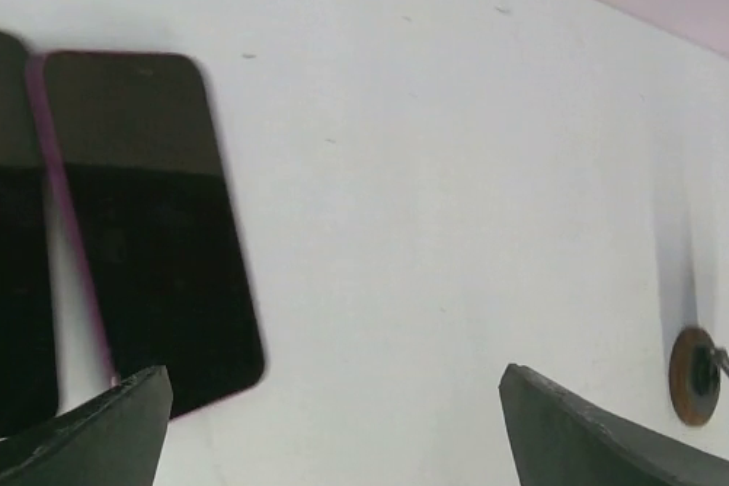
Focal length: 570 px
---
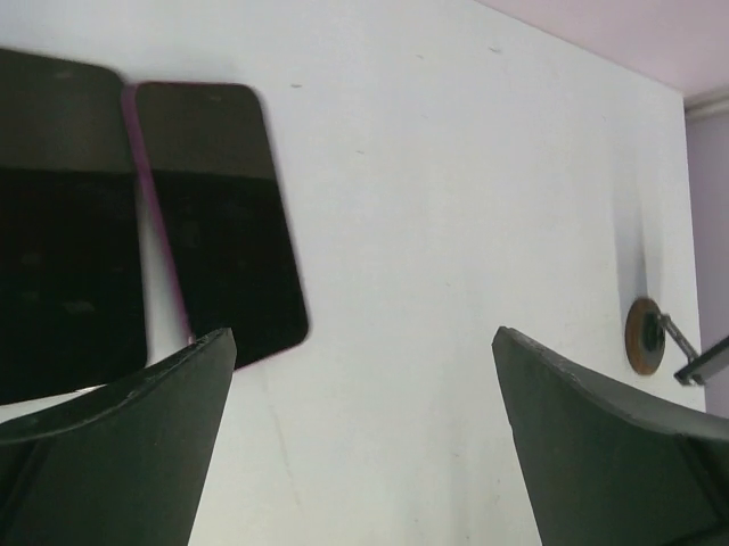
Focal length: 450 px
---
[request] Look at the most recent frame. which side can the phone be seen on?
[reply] left
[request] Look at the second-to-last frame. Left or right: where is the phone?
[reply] left
